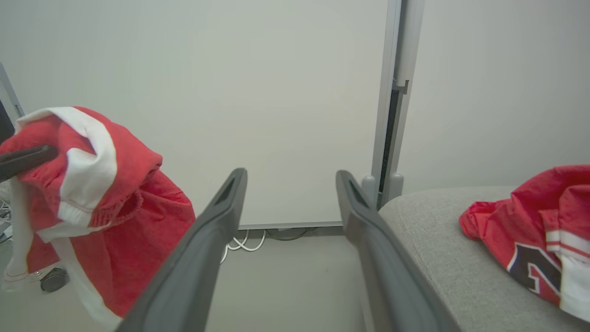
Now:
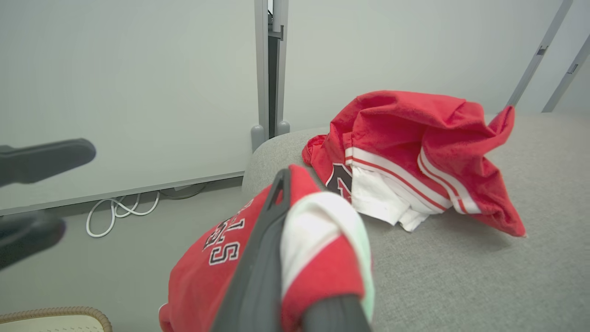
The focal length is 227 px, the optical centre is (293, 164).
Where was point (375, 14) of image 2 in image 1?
[513, 62]
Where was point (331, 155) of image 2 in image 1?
[512, 232]
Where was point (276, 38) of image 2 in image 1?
[398, 92]
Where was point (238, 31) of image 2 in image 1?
[363, 88]
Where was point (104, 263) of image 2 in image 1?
[217, 294]
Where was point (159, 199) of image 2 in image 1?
[265, 237]
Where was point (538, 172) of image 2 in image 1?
out of view
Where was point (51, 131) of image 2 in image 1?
[197, 170]
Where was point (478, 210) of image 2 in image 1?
out of view
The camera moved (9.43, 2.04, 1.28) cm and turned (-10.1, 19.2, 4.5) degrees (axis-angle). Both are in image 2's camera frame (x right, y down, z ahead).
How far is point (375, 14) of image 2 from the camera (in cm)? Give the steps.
Match in image 1: (513, 62)
Lens distortion: too large to triangulate
Estimated depth ≈ 57.9 cm
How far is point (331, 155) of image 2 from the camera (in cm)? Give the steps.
Match in image 1: (512, 232)
Lens distortion: too large to triangulate
Estimated depth ≈ 27.4 cm
